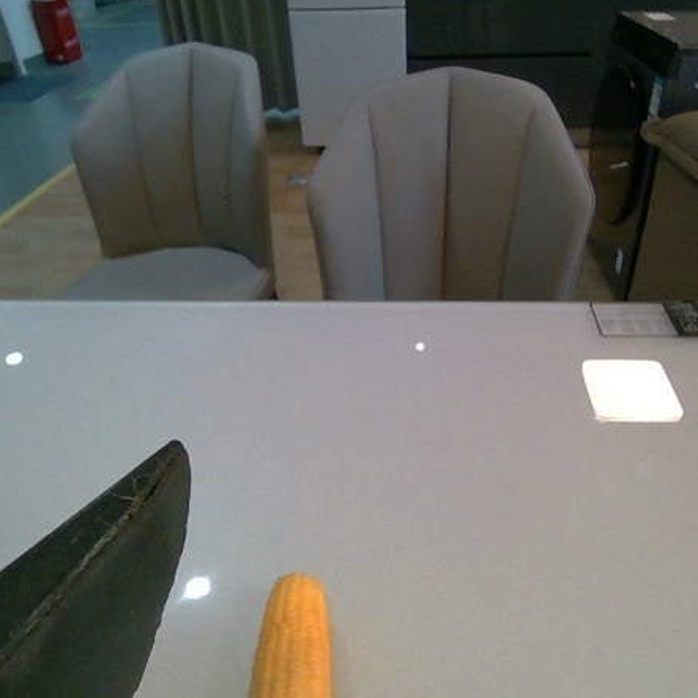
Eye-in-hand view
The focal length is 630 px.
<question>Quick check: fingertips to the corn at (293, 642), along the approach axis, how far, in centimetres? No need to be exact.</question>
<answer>Something like 15 centimetres.</answer>
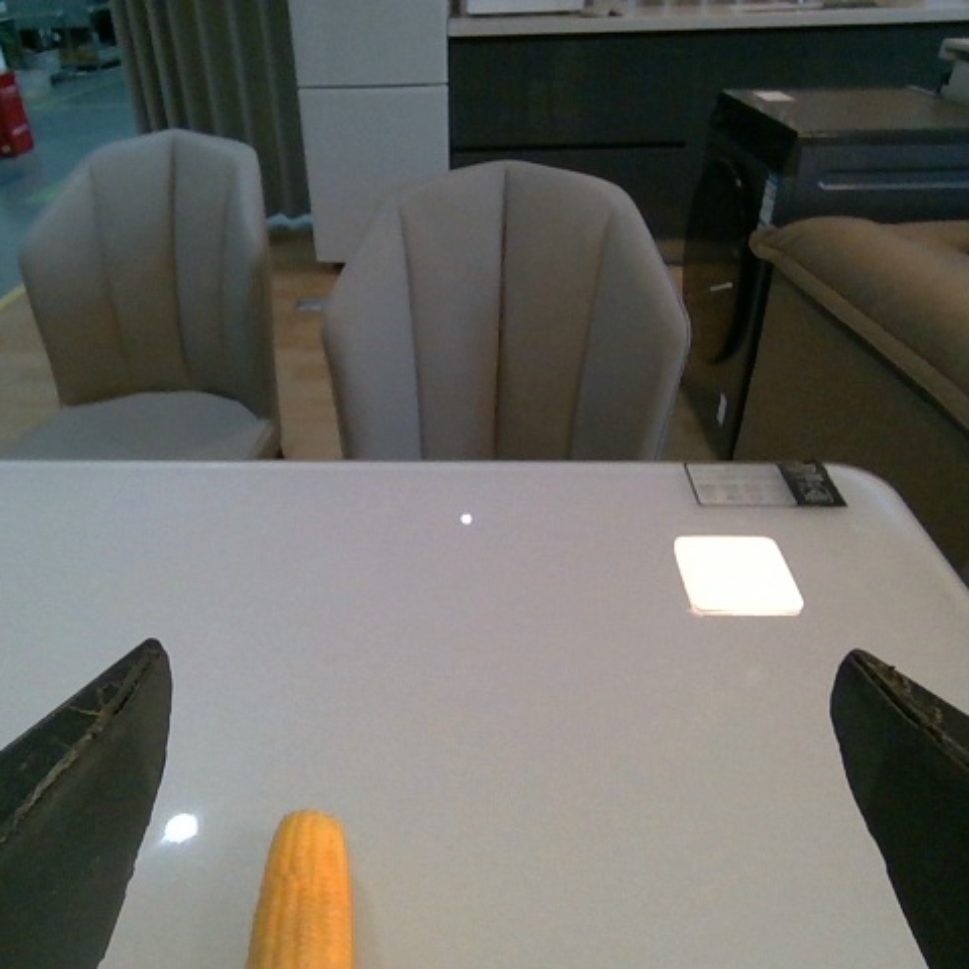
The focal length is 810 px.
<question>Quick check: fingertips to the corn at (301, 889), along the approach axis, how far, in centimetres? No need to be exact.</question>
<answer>Something like 15 centimetres.</answer>
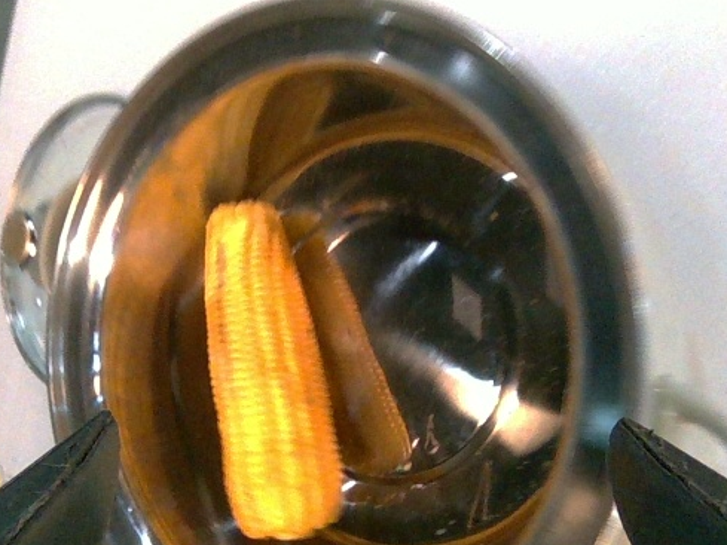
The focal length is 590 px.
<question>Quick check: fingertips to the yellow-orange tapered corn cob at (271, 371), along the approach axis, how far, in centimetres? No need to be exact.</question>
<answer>Something like 12 centimetres.</answer>
